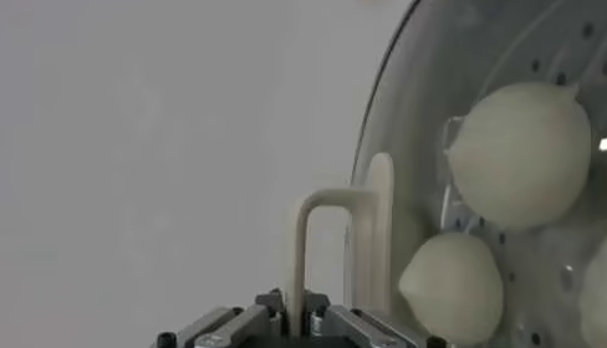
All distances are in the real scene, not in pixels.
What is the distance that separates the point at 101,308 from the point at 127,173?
6.81 inches

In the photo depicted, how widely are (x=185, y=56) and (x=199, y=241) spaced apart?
0.788 ft

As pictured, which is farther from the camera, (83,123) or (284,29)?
(284,29)

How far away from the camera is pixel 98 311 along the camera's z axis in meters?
0.483

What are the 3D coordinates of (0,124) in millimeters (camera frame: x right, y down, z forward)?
(-380, -62, 488)

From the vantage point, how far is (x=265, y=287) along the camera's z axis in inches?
20.32

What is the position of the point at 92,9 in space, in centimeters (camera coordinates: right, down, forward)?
(-27.0, -21.0, 51.7)

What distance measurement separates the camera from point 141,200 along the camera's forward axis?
19.92 inches

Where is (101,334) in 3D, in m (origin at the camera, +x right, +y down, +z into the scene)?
(-0.252, 0.200, 0.480)

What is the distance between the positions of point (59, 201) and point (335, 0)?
44.6cm

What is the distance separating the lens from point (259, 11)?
1.816 ft

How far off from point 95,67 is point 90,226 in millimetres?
202

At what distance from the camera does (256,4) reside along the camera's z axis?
55.4 cm

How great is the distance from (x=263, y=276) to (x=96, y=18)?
0.393m

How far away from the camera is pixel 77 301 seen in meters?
0.481

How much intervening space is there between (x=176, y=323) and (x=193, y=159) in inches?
8.23

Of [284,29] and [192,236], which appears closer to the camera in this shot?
[192,236]

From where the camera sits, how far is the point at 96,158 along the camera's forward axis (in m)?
0.502

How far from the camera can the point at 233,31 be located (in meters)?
0.546

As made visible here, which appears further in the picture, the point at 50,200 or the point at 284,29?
the point at 284,29

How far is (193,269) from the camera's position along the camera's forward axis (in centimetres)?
50.5
